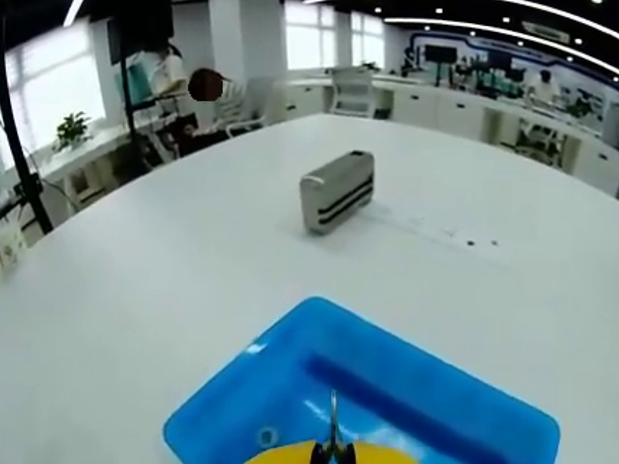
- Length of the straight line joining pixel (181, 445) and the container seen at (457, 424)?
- As the crow flies, pixel (181, 445) to the container seen at (457, 424) is 5.9 inches.
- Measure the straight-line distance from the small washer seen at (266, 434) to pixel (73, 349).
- A string stretched from the small washer seen at (266, 434) to pixel (73, 349) would measure 8.7 inches.
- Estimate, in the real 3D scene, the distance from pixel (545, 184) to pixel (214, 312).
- Straight-line distance, pixel (545, 184) to pixel (214, 312): 25.5 inches.
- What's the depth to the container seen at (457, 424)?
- Seen from the camera, the container seen at (457, 424) lies at a depth of 5.2 inches.
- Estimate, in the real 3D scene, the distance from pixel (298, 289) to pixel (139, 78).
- The actual distance between pixel (298, 289) and pixel (139, 78) is close to 65.4 inches.
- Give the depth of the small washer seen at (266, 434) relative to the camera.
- The distance from the camera to the small washer seen at (266, 434) comes out to 5.9 inches.
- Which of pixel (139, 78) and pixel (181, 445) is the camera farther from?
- As for pixel (139, 78) and pixel (181, 445), the farther away is pixel (139, 78).
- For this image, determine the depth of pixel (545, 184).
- The estimated depth of pixel (545, 184) from the camera is 19.6 inches.
